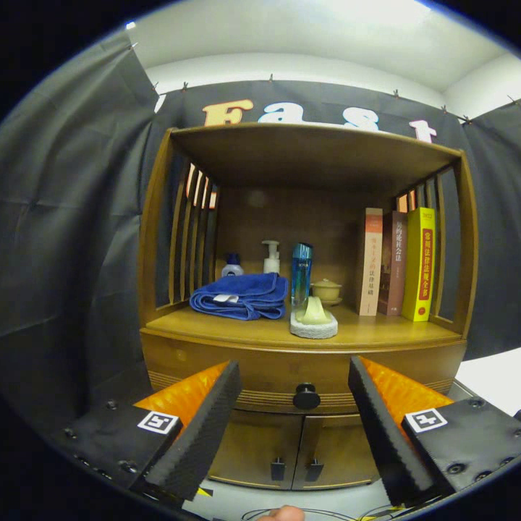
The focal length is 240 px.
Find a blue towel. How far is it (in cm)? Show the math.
Location: (242, 295)
Edge pixels: (189, 298), (286, 296)
Span in pixels = √((286 − 189)² + (298 − 296)²) = 97 px
Physical span ≈ 19.7 cm
Distance = focal length × physical span ÷ span in pixels = 240 × 19.7 ÷ 97 = 48.7 cm
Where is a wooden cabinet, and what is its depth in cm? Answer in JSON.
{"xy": [304, 362], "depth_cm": 31.4}
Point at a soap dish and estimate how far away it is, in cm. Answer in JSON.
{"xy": [313, 323], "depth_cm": 35.2}
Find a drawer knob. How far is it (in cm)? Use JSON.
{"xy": [307, 397], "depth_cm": 28.1}
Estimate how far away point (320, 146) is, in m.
0.403
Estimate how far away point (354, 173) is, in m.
0.528
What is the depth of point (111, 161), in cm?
69.9
